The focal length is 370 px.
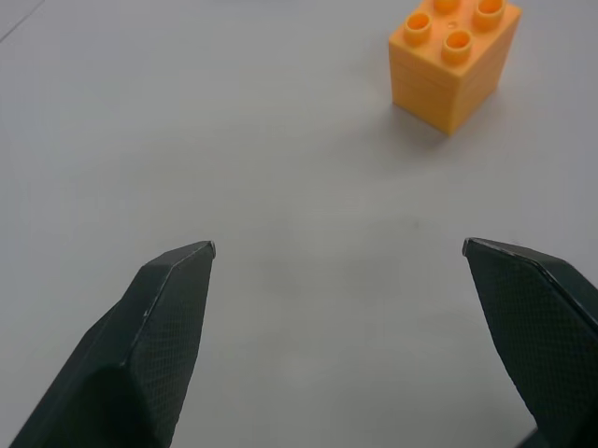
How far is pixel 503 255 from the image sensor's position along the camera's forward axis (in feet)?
0.26

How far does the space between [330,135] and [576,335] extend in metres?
0.12

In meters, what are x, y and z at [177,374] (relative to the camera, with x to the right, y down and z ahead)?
(-0.024, 0.029, 0.071)

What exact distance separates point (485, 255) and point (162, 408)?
0.251 ft

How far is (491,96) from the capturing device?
148mm

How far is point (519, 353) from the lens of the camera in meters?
0.08

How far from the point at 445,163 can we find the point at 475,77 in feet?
0.10

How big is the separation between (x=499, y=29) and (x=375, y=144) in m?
0.06

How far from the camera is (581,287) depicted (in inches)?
2.57

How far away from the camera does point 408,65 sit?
0.446 ft

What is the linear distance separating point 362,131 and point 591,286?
106 mm

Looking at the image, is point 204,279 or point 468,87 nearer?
point 204,279

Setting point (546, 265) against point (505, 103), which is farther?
point (505, 103)

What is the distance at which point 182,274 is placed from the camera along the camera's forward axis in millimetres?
76

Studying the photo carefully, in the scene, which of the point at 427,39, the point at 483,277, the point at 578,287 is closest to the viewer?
the point at 578,287

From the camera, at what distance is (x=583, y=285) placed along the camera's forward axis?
6.6 centimetres

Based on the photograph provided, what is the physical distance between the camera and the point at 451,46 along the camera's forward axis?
5.06 inches

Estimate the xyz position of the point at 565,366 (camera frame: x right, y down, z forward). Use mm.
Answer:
(46, 25, 63)

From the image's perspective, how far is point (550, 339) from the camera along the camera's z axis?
67 mm

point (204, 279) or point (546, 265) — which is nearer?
point (546, 265)

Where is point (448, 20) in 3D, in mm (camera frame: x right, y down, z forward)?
(54, -74, 130)

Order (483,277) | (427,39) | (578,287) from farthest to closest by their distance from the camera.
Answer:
(427,39) > (483,277) > (578,287)
